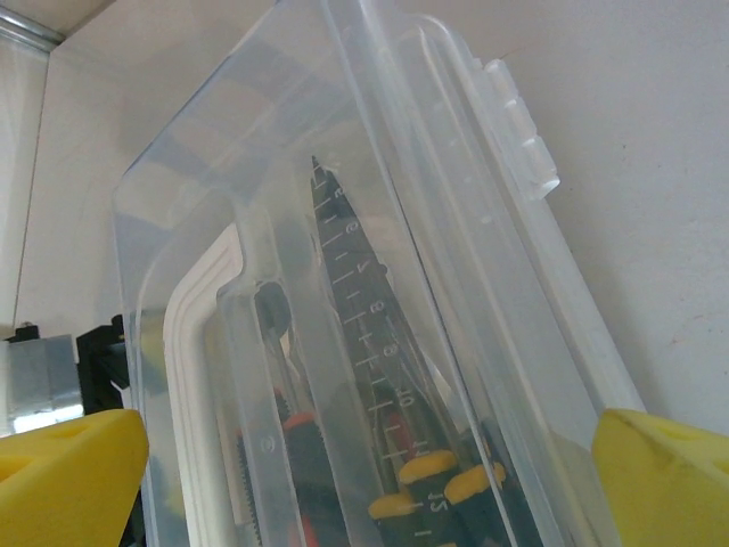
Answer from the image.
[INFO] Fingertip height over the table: 0.124 metres
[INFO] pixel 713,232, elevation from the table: 0.000 metres
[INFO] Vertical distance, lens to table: 0.202 metres
